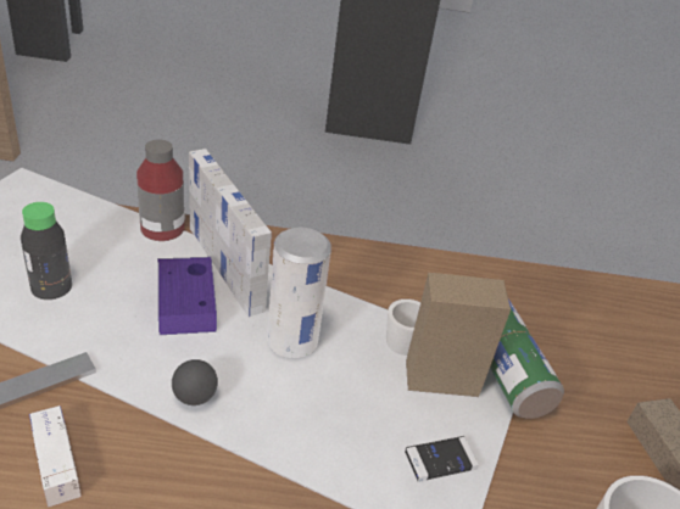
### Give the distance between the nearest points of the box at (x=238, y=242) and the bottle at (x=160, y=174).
Approx. 7 mm

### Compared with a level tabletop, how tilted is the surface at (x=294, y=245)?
Approx. 0 deg

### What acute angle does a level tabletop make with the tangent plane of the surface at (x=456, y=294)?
Approx. 0 deg

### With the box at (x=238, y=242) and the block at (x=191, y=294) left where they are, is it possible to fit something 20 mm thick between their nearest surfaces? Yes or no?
No

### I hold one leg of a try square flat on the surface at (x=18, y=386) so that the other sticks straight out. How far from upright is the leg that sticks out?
Approx. 0 deg

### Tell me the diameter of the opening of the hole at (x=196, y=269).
Approx. 21 mm

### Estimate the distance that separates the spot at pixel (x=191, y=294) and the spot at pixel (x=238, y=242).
Approx. 73 mm

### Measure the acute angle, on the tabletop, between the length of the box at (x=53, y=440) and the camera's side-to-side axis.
Approx. 64 deg

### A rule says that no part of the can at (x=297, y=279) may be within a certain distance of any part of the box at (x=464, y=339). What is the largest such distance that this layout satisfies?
Approx. 93 mm

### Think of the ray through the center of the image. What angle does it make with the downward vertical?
Approx. 51 deg

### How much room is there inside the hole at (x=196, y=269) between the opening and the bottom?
Approx. 15 mm

